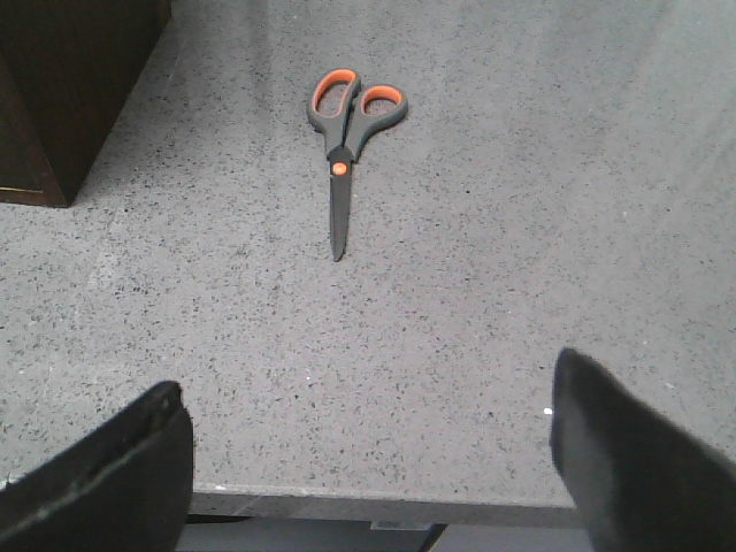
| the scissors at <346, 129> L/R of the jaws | Left |
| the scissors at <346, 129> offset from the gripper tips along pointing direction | 34.7 centimetres |
